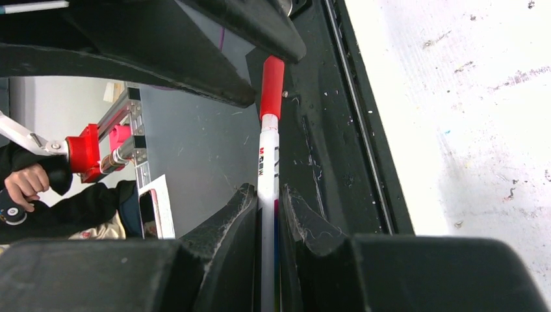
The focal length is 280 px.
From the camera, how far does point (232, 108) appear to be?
0.44 m

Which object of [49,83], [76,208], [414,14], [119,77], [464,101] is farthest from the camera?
[49,83]

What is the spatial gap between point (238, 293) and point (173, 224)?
1.807 feet

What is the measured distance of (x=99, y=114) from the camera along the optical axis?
212.3cm

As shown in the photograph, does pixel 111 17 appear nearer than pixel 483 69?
Yes

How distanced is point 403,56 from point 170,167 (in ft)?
1.55

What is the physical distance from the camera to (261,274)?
4.15 inches

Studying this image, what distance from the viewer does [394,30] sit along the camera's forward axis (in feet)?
0.88

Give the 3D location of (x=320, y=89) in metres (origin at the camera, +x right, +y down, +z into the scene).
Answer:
(0.054, -0.077, 0.329)

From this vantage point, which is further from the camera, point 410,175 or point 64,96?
point 64,96

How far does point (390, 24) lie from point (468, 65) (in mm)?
83

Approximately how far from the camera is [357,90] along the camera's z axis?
0.979 ft

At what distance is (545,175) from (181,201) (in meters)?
0.52

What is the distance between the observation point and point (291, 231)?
0.281 ft

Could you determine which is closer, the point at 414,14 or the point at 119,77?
the point at 119,77

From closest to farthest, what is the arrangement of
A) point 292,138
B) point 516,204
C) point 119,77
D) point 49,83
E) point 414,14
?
point 119,77 < point 516,204 < point 414,14 < point 292,138 < point 49,83

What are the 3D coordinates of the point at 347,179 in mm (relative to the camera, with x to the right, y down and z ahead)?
(80, 25, 306)

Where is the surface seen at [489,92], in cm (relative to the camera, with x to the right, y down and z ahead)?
(17.0, -4.9, 21.9)

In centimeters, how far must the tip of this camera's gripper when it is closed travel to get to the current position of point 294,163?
20.7

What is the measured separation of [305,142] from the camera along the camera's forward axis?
1.124 ft

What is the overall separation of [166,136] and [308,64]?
375mm

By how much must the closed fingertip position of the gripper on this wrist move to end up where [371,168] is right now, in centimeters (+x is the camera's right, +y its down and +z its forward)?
(10.3, -0.5, 13.9)

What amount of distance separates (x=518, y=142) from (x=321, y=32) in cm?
22.0

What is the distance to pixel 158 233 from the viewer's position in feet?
1.99

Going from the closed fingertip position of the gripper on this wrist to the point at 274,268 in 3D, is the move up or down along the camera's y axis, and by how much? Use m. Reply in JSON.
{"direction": "down", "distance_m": 0.025}

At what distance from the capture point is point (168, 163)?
584mm

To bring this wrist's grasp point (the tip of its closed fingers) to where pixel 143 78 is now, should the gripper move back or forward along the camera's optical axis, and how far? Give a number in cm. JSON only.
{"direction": "back", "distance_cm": 2.2}
